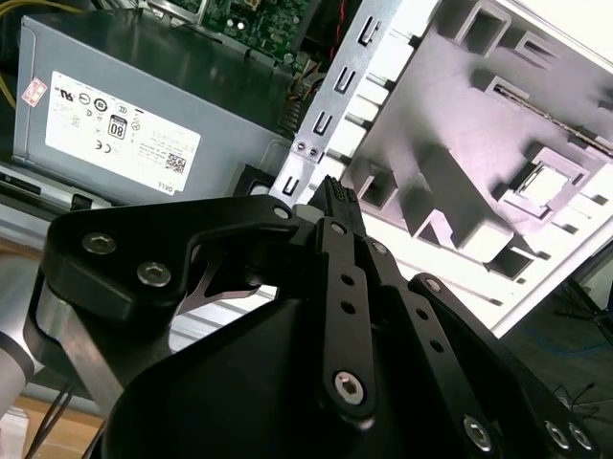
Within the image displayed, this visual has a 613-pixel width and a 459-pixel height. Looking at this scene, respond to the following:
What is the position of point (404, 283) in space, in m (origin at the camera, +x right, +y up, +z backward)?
(0.030, -0.017, -0.115)

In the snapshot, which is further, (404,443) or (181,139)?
(181,139)

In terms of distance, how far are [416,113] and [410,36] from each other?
0.064 m

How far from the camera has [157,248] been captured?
8.2 cm

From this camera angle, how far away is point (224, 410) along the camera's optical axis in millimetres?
59

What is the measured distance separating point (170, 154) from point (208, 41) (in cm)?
14.3

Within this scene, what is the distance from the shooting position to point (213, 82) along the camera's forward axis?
0.726 ft

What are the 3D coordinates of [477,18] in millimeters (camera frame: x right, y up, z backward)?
(132, 161, -288)

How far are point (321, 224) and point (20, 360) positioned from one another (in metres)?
0.416

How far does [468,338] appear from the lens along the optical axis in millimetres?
103

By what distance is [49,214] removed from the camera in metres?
0.217

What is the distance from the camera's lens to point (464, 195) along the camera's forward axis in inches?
11.01

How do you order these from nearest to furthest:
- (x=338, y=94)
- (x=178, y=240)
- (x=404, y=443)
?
(x=404, y=443)
(x=178, y=240)
(x=338, y=94)

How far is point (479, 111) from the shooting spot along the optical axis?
0.338 m

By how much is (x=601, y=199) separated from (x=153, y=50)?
435 mm

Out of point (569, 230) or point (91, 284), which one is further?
point (569, 230)

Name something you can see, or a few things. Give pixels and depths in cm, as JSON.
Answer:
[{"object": "cpu", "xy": [542, 185], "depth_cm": 35.9}]

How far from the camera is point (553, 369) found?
1.796 meters
